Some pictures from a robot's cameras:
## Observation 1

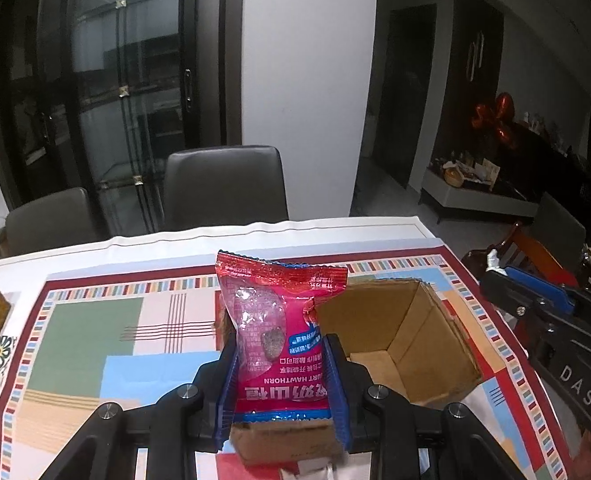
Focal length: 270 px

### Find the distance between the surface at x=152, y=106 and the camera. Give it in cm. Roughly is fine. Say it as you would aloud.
One hundred ten centimetres.

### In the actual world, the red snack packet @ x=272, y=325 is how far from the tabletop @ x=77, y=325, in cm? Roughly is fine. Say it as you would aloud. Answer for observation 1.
Forty-eight centimetres.

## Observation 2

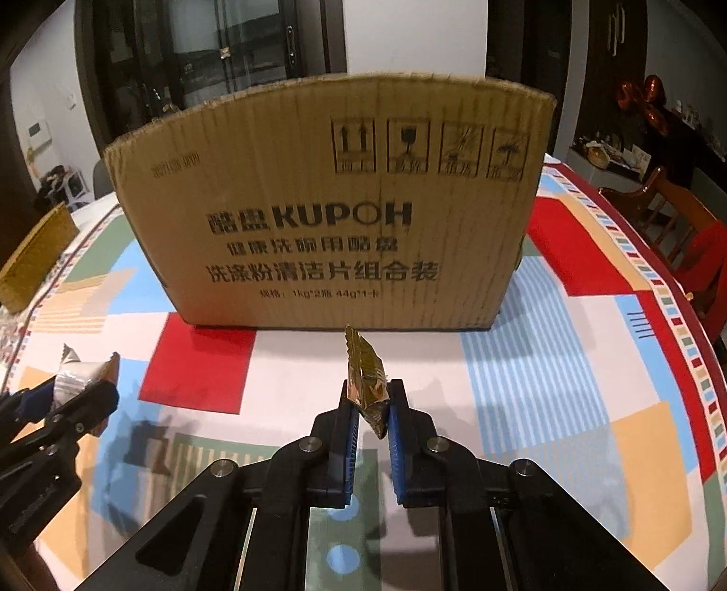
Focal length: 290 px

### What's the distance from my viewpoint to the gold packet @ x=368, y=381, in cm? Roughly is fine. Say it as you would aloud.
Ten centimetres.

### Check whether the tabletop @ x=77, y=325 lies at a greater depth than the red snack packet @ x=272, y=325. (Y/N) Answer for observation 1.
Y.

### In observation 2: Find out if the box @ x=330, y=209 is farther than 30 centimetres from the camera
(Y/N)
N.

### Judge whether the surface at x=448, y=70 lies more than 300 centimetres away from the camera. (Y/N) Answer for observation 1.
N.

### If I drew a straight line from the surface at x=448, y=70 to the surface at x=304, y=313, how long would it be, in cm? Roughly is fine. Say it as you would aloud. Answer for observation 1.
Two hundred sixty-three centimetres.

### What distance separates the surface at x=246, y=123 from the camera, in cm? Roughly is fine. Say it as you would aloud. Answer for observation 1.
One hundred sixteen centimetres.

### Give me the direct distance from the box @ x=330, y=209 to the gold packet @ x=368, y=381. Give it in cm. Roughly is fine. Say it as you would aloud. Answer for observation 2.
Nine centimetres.

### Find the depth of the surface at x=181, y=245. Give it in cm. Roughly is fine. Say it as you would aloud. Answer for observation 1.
Fifty-six centimetres.

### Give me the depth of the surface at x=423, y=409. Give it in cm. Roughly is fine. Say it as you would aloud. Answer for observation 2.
Seventeen centimetres.

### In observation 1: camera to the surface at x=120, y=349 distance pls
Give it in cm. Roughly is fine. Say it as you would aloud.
Thirty-four centimetres.

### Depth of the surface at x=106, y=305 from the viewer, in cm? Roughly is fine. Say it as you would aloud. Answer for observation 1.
Forty centimetres.

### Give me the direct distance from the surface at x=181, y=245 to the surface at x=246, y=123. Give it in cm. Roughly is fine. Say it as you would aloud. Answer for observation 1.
Eighty-one centimetres.

